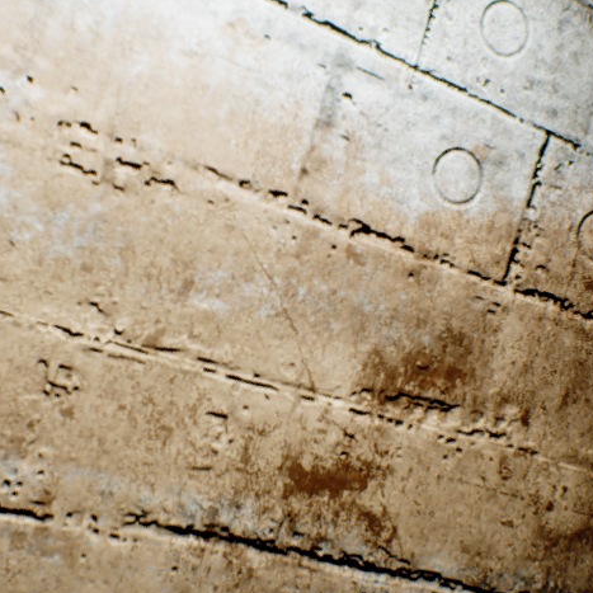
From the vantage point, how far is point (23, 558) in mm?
641

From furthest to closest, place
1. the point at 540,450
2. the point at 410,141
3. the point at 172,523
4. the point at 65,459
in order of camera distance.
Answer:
1. the point at 540,450
2. the point at 410,141
3. the point at 172,523
4. the point at 65,459

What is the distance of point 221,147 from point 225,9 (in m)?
0.24

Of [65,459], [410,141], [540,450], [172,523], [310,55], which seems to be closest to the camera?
[65,459]

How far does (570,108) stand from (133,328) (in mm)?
1016

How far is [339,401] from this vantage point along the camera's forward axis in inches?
31.4

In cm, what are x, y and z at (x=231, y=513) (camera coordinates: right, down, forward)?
(-12, 40, 74)

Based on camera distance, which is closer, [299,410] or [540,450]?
[299,410]

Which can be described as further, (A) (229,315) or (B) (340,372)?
(B) (340,372)

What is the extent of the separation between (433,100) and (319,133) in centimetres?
25

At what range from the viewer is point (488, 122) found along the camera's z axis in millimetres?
879

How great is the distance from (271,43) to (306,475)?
31.9 inches

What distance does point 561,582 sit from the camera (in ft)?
3.13

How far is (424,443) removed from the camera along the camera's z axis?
851 millimetres

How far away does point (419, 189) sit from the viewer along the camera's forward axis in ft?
2.75

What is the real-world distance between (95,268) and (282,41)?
21.0 inches

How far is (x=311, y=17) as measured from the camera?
0.77m

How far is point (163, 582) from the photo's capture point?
706 millimetres

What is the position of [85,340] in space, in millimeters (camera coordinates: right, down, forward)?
(-361, 76, 664)

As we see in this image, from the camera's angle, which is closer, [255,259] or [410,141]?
[255,259]

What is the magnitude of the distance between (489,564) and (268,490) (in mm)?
527

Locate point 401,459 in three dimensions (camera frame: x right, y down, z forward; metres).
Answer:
(0.21, 0.33, 0.84)

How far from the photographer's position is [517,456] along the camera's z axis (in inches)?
36.0
